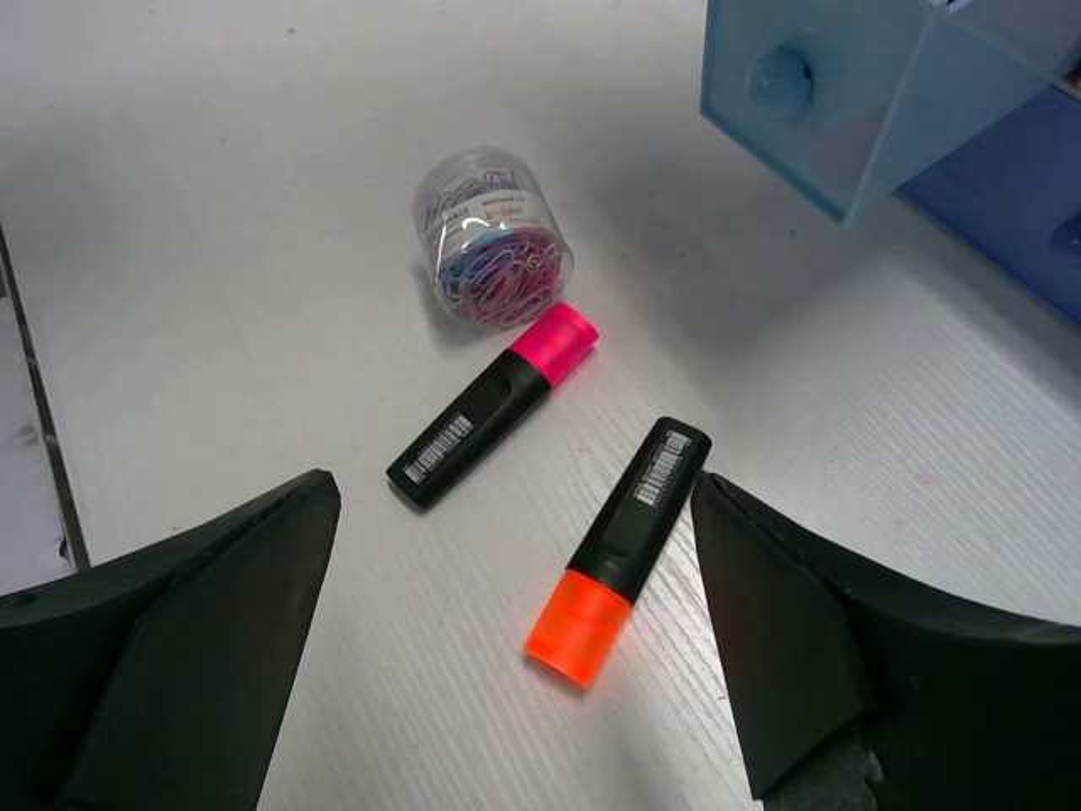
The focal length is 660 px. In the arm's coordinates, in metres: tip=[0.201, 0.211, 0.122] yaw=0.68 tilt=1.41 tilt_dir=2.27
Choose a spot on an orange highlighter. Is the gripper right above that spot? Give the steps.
Orange highlighter: at (592, 604)
Going straight down, the gripper lands at: (551, 598)
Gap right in the image ≈ 0.015 m
Gap up in the image ≈ -0.003 m
Image right, in the arm's axes = (cos(yaw), sin(yaw)) = (cos(0.68), sin(0.68)) = (0.778, 0.629)
Image up, in the arm's axes = (-sin(yaw), cos(yaw)) = (-0.629, 0.778)
Move = gap right × image right + gap up × image up = 0.015 × (0.778, 0.629) + (-0.003) × (-0.629, 0.778) = (0.014, 0.007) m
New position = tip + move = (0.201, 0.211) + (0.014, 0.007) = (0.215, 0.218) m
Length of the move = √(0.014² + 0.007²) = 0.016 m
Lined up (within 0.02 m)? 0.016 < 0.02, so yes
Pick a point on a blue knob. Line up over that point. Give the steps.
Blue knob: at (779, 80)
Going straight down, the gripper lands at: (551, 598)
Gap right in the image ≈ 0.076 m
Gap up in the image ≈ 0.119 m
Image right, in the arm's axes = (cos(yaw), sin(yaw)) = (cos(0.68), sin(0.68)) = (0.778, 0.629)
Image up, in the arm's axes = (-sin(yaw), cos(yaw)) = (-0.629, 0.778)
Move = gap right × image right + gap up × image up = 0.076 × (0.778, 0.629) + 0.119 × (-0.629, 0.778) = (-0.016, 0.140) m
New position = tip + move = (0.201, 0.211) + (-0.016, 0.140) = (0.185, 0.351) m
Length of the move = √((-0.016)² + 0.140²) = 0.141 m
Lined up before moving (within 0.02 m)? 0.141 ≥ 0.02, so no
